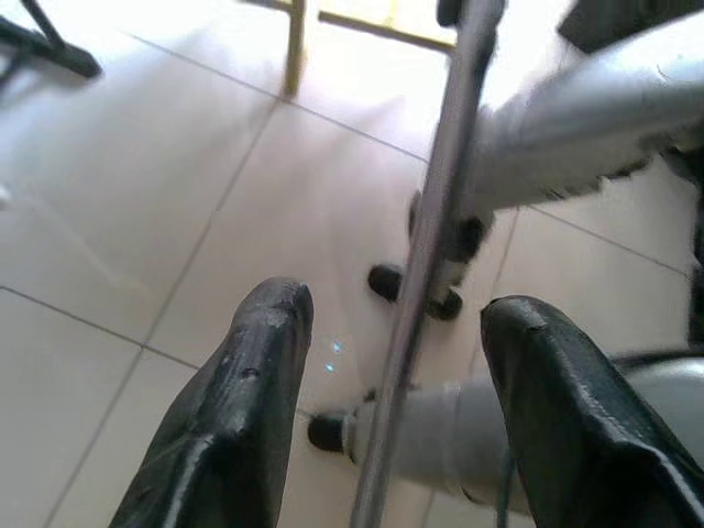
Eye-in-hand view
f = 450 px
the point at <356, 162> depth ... 86.3cm
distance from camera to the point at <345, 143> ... 87.0cm
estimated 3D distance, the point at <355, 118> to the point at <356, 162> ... 9.6cm
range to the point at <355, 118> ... 88.6cm
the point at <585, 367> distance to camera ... 6.9cm
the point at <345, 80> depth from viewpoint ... 90.3cm
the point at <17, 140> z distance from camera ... 82.3cm
